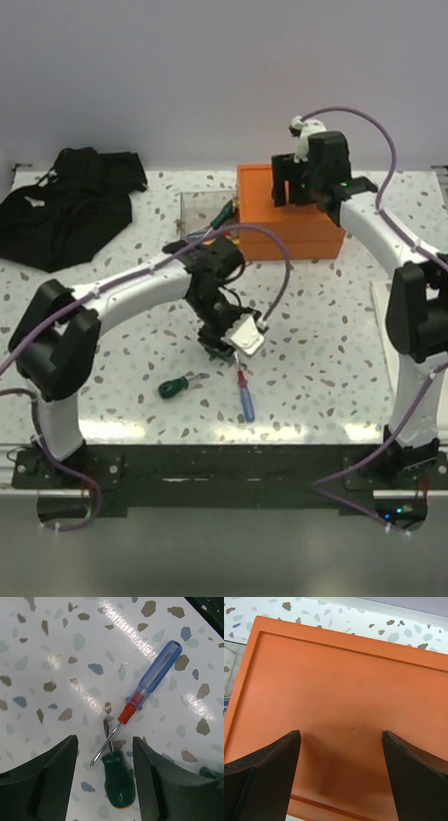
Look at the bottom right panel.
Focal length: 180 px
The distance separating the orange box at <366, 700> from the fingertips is 3.6 cm.
